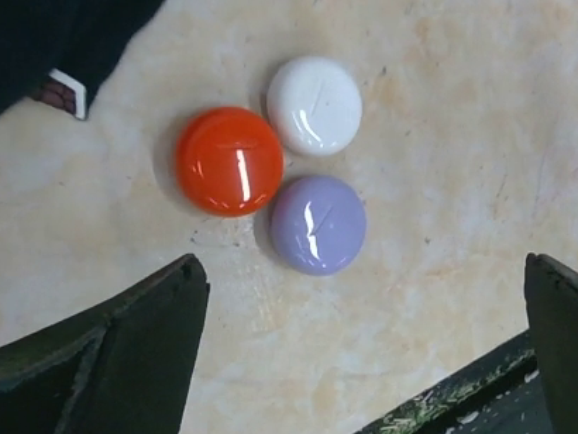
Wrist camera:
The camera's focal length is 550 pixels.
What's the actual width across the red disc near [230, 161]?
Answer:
~47 mm
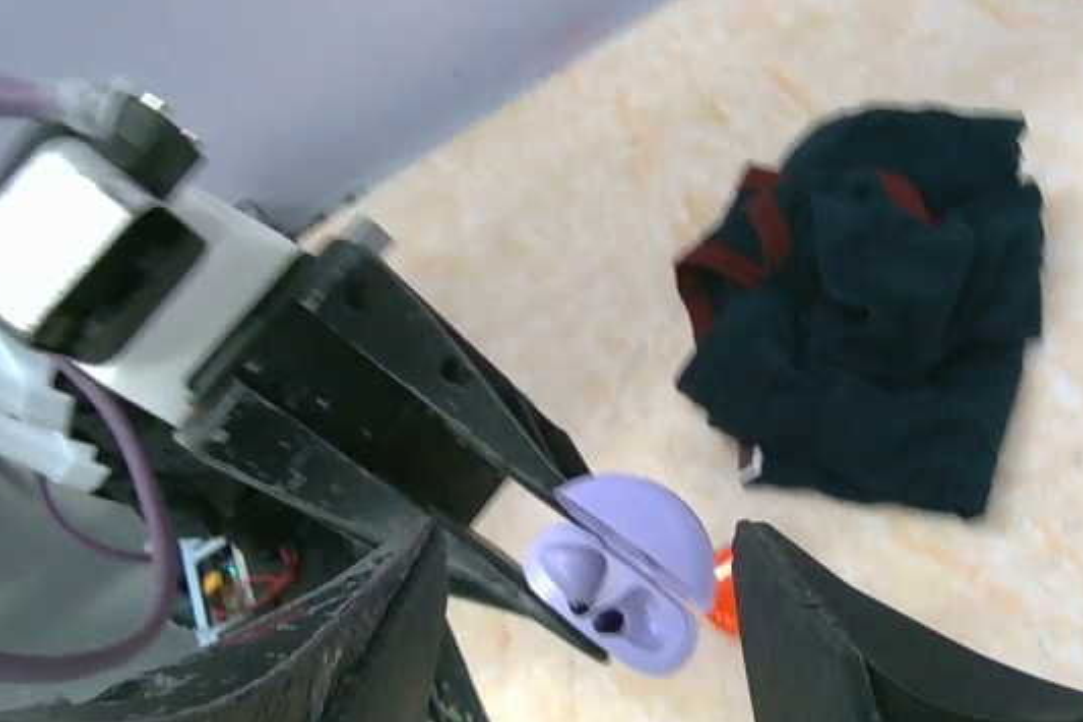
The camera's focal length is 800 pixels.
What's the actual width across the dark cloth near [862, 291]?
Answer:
~203 mm
